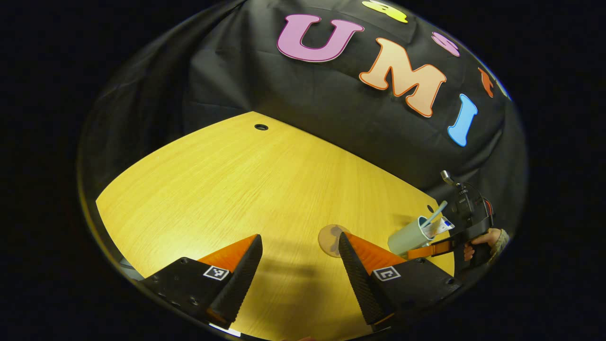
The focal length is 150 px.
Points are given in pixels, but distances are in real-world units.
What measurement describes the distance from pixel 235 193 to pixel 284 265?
0.576 feet

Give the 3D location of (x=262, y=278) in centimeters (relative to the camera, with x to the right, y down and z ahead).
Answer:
(-5.9, 17.2, 16.6)

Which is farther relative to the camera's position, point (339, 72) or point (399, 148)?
point (399, 148)

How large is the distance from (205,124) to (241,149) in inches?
15.87

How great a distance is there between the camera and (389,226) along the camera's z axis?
0.342 m

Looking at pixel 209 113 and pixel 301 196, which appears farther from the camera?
pixel 209 113

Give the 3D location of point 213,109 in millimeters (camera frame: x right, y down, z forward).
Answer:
(-406, -335, 537)

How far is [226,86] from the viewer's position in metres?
0.480

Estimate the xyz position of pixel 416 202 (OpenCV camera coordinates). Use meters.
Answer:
(0.485, 0.133, 0.506)

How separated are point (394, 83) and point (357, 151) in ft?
1.196

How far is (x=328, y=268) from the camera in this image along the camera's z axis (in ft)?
0.697

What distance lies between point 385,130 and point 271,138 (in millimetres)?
433

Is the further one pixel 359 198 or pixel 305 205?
pixel 359 198

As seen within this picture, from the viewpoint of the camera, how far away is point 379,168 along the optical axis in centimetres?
61.9

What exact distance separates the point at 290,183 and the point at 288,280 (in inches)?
9.25

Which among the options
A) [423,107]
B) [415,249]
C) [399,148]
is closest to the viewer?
[415,249]

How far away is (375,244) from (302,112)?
55.8cm

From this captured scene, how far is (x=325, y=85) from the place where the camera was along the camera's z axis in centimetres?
46.3

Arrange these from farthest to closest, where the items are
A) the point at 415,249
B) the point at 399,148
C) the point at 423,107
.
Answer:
the point at 399,148 → the point at 423,107 → the point at 415,249

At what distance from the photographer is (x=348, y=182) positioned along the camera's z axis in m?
0.443

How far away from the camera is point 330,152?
557mm

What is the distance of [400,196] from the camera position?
0.488 metres

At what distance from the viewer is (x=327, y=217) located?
30.8 cm
